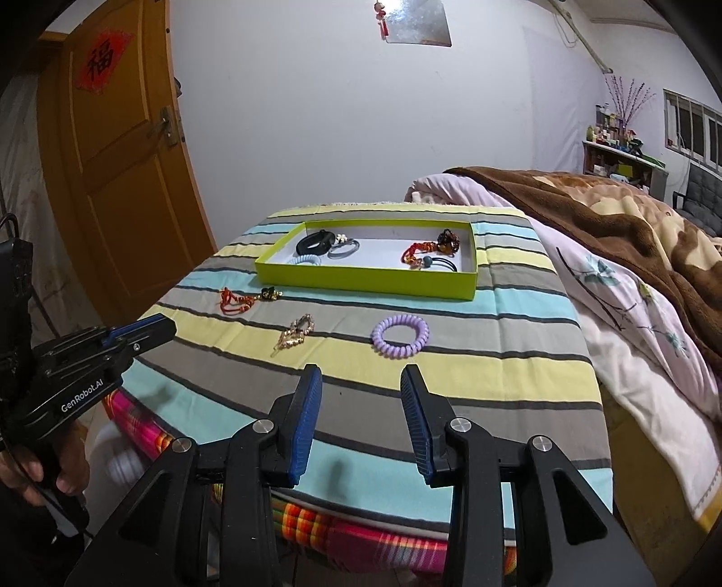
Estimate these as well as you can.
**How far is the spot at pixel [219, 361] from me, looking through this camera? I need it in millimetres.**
255 mm.

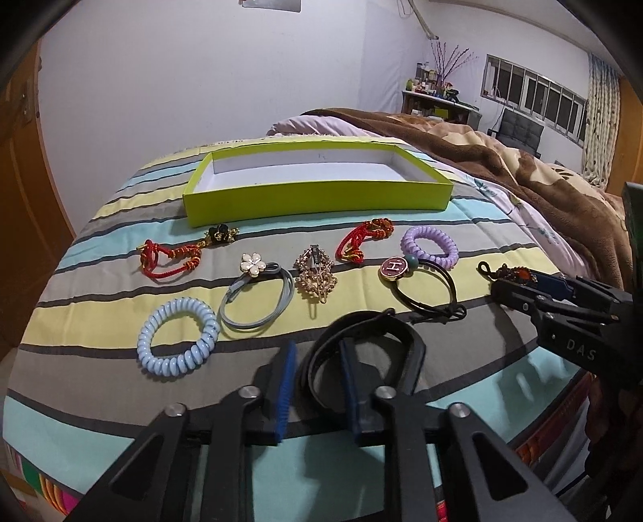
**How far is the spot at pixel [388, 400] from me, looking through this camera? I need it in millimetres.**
72 mm.

